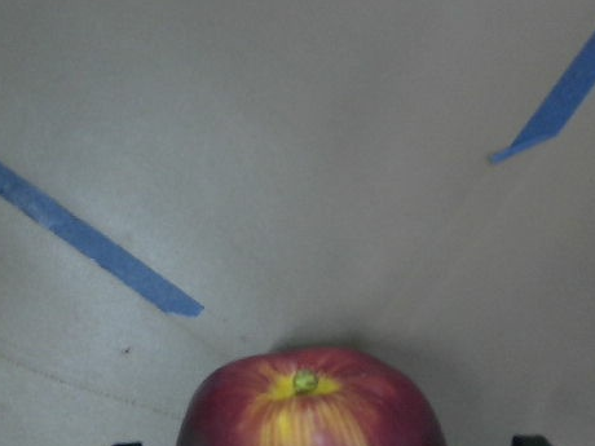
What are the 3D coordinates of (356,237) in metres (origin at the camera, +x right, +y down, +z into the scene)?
(0.019, 0.005, 0.200)

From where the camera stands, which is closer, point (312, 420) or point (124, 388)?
point (312, 420)

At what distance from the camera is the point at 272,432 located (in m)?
0.149

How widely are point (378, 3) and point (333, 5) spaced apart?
1.5cm

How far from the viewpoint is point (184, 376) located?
20.6 cm

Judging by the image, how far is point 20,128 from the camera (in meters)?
0.211

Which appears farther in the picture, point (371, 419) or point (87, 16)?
point (87, 16)

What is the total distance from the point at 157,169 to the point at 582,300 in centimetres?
14.6

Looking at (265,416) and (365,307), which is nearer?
(265,416)

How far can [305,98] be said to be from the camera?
201 mm

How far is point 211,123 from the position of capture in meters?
0.204

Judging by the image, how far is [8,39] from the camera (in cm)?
21.1

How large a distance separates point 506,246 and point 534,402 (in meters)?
0.052

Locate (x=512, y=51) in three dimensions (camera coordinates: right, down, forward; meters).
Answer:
(0.068, -0.055, 0.195)

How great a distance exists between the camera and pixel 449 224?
197 millimetres

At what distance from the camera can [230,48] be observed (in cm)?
20.3

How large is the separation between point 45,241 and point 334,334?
0.349 feet

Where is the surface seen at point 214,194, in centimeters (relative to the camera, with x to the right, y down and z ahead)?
(-2.8, -1.0, 20.4)

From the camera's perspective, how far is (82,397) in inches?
8.27

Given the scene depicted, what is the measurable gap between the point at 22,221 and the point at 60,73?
0.054 meters

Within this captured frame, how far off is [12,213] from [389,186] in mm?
133
